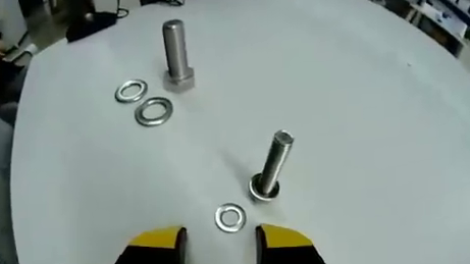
| distance between the small flat steel washer at (x=229, y=216) and the slim upright threaded stud at (x=270, y=165) | 4.8 centimetres |
| the small flat steel washer_width | 2.0 centimetres |
| the small flat steel washer camera range | 13.0 centimetres |
| the slim upright threaded stud distance from lens | 10.6 centimetres |
